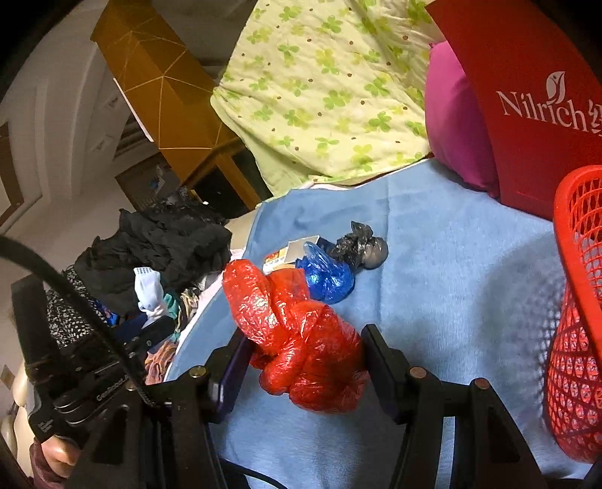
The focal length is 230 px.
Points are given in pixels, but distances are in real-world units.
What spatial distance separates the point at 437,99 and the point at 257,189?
0.99 metres

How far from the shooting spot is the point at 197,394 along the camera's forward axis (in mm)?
63

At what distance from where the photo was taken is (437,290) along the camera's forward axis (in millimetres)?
242

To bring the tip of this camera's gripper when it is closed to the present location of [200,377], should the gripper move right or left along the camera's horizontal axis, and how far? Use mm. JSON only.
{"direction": "left", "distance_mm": 39}

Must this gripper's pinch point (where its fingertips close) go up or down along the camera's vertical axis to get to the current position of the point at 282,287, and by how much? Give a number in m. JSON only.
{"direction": "up", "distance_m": 0.026}

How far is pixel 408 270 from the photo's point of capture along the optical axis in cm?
29.6

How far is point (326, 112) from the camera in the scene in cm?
83.9

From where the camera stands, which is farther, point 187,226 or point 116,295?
point 187,226

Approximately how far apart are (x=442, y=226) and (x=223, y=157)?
1038 millimetres

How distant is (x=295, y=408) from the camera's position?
225 mm

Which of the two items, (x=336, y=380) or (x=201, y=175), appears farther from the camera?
(x=201, y=175)

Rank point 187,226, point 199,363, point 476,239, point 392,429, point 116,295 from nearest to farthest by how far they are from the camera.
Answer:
point 392,429 < point 476,239 < point 199,363 < point 116,295 < point 187,226

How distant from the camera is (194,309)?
689 millimetres

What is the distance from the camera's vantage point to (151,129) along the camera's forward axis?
38.19 inches

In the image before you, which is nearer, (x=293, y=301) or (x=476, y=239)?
(x=293, y=301)

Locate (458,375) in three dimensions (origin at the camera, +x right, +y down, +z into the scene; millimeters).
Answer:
(137, 98, 154)

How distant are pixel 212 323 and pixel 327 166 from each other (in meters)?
0.71

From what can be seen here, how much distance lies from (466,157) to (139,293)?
0.52 m

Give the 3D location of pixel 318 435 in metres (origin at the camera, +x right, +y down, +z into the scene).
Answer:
(0.013, 0.170, 0.184)

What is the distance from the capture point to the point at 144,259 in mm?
774

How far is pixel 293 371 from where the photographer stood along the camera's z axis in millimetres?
94

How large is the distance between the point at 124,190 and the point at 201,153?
375.0 centimetres

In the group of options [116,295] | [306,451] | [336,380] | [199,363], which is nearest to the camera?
[336,380]

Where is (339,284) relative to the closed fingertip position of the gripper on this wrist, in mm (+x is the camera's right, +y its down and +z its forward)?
(47, -9, 185)

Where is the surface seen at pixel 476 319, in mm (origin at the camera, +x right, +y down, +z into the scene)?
(175, 56, 183)

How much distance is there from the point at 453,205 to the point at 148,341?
47.3 centimetres

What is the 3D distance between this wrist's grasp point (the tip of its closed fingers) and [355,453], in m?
0.14
